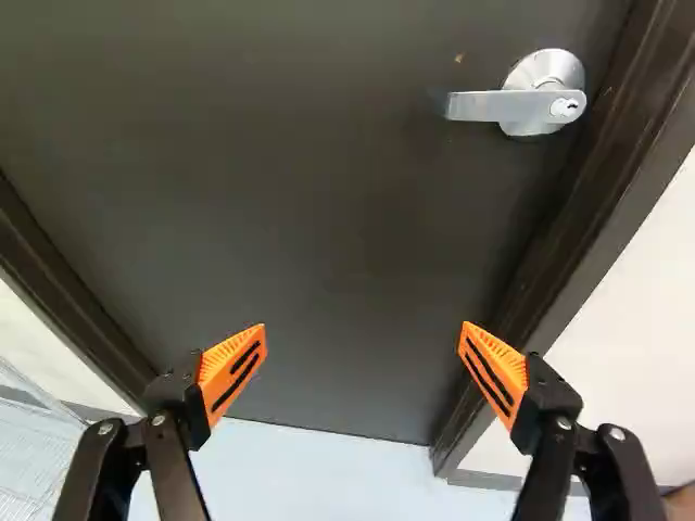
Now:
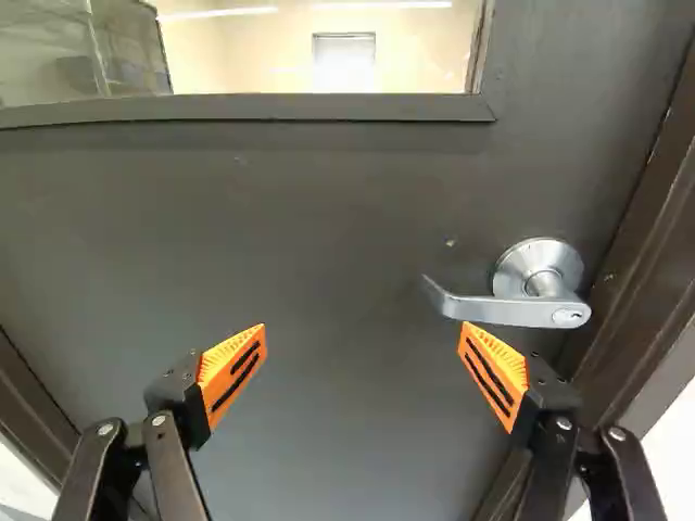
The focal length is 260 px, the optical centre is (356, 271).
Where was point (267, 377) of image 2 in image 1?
[280, 237]
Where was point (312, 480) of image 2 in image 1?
[322, 348]
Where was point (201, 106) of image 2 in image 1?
out of view
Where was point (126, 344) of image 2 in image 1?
[146, 208]
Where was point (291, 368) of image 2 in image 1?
[302, 226]
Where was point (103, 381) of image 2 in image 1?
[128, 254]
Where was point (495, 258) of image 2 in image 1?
[502, 78]
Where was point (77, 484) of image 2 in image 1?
on the gripper
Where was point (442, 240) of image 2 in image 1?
[451, 57]
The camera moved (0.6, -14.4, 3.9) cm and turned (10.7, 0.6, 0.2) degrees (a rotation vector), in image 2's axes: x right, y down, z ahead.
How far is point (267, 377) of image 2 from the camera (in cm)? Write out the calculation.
Same point in image 1: (280, 237)
Lens distortion: small
With the camera's turn undone = (280, 237) rotated by (-10.7, -0.6, -0.2) degrees = (278, 286)
Disparity in y = 286 - 377 = -91 px
Pixels from centre = 286 - 271 = 15 px
Depth = (focal length · move down - pixels from centre · move ahead) / disparity = (260 · (-14.4) - 15 · 3.9) / (-91) = (-3744 - 58.5) / (-91) = -3802.5 / (-91) = 41.8 cm
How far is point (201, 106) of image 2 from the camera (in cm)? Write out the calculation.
Same point in image 1: out of view, so can't triangulate
Estimated depth ≈ 25.5 cm
